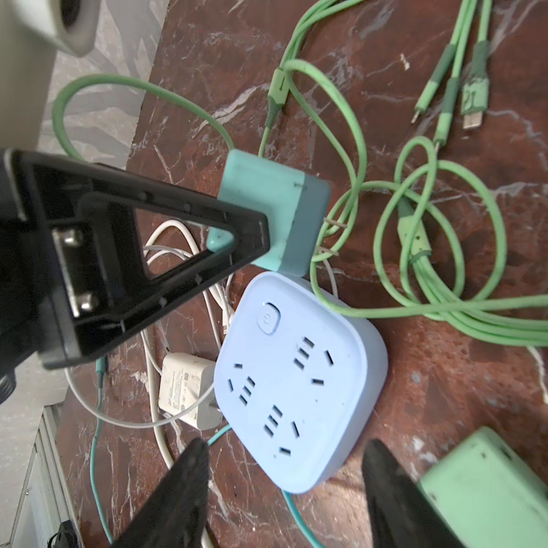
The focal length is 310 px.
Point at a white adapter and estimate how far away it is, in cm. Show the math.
Location: (300, 375)
Endpoints: (254, 457), (329, 310)
Apparent size = sqrt((329 - 254)^2 + (457 - 310)^2) = 165 px
Real size: about 9.3 cm
Distance from the camera = focal length * real size / apparent size = 310 * 9.3 / 165 = 17.5 cm
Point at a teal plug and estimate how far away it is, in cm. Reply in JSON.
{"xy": [266, 187], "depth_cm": 12.8}
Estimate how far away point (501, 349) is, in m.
0.138
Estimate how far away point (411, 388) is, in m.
0.161
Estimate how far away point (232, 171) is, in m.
0.129
